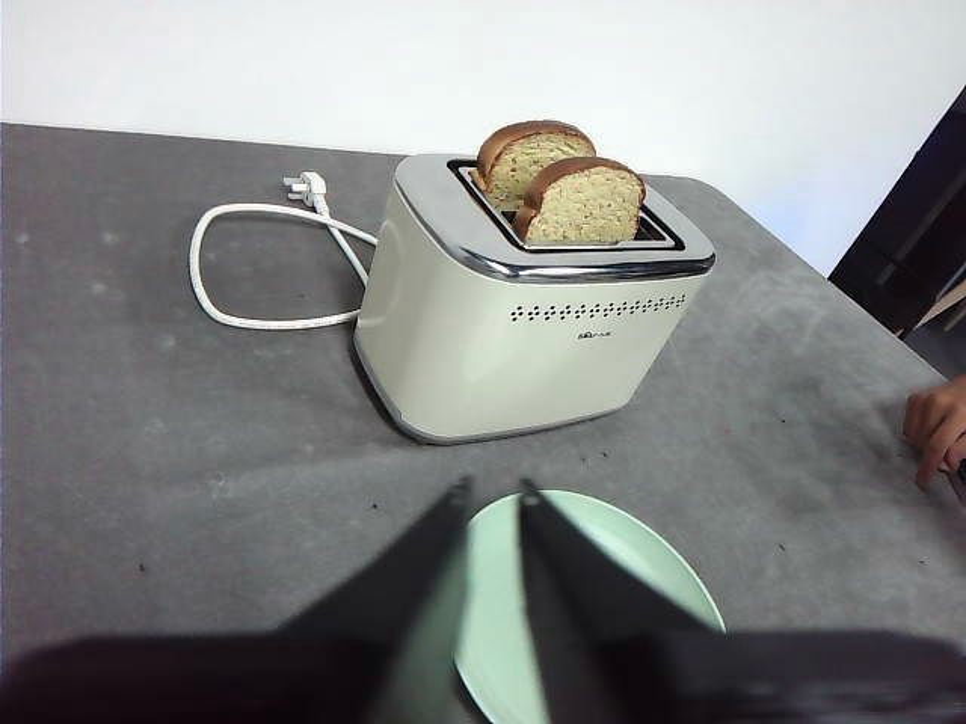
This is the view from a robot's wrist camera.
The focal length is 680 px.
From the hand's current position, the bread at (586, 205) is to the right.
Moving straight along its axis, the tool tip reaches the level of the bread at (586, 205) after 0.373m.
